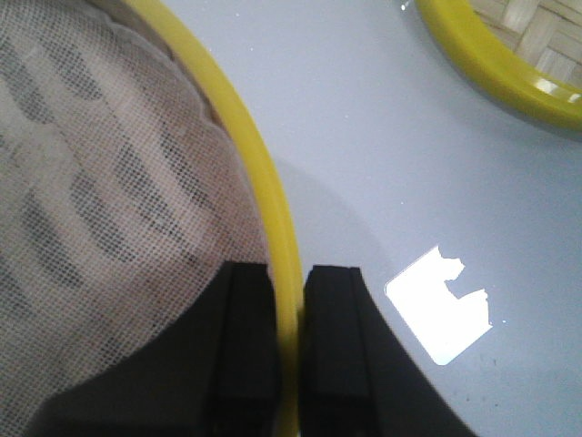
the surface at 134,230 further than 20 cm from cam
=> Nope
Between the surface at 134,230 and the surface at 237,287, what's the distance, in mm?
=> Approximately 54 mm
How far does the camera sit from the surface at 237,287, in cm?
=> Approximately 10.1 cm
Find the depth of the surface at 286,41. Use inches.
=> Approximately 9.1 in
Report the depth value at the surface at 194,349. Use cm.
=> Approximately 7.7 cm
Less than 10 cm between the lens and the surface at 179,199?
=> Nope
